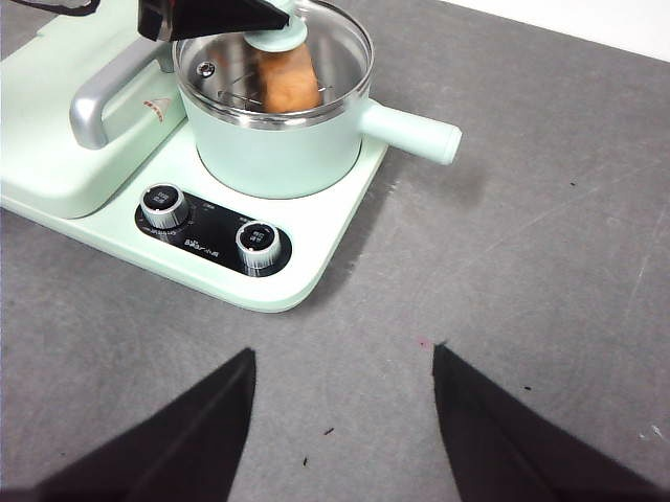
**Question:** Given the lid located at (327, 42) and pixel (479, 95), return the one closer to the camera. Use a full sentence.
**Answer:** Between pixel (479, 95) and the lid located at (327, 42), the nearer to the camera turns out to be the lid located at (327, 42).

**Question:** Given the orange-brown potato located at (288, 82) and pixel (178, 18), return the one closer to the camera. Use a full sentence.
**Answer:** Between pixel (178, 18) and the orange-brown potato located at (288, 82), the nearer to the camera turns out to be pixel (178, 18).

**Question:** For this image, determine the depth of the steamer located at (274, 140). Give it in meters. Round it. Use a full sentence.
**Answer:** The camera is separated from the steamer located at (274, 140) by 0.35 meters.

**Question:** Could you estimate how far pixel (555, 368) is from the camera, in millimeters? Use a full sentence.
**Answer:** Pixel (555, 368) lies at roughly 395 millimeters from the camera.

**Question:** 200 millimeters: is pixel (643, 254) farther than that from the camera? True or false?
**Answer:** true

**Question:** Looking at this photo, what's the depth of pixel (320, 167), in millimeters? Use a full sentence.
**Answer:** The depth of pixel (320, 167) is 387 millimeters.

